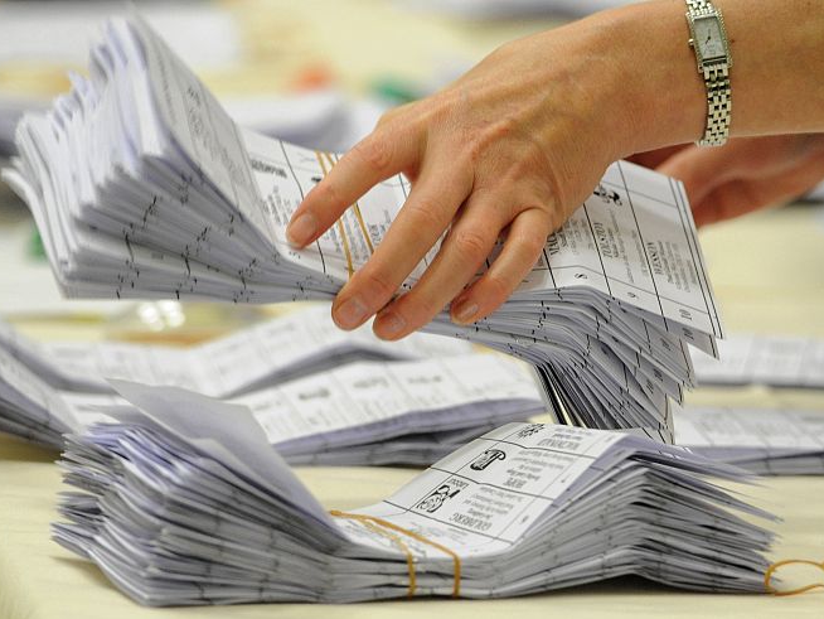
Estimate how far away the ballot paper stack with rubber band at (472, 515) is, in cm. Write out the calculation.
Endpoints: (60, 496), (771, 564)
True size ≈ 25.1 cm
Apparent size = √((771 − 60)² + (564 − 496)²) = 714 px
Focal length ≈ 5410 px
Distance = focal length × true size / apparent size = 5410 × 25.1 / 714 = 190.2 cm
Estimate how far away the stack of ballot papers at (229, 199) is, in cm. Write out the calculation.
Endpoints: (16, 131), (720, 339)
True size ≈ 26.9 cm
Apparent size = √((720 − 16)² + (339 − 131)²) = 734 px
Distance = focal length × true size / apparent size = 5410 × 26.9 / 734 = 198.3 cm
